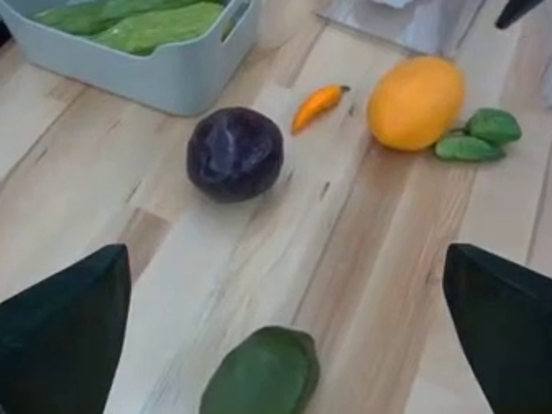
### With scissors working up from the picture's bottom, which of the small orange pepper at 326,97 or the dark green fruit at 260,388 do they reach first?
(A) the small orange pepper
(B) the dark green fruit
B

### To close the horizontal gap between the small orange pepper at 326,97 and the gripper by moving only the gripper, should it be shifted right or left?
(A) left
(B) right
B

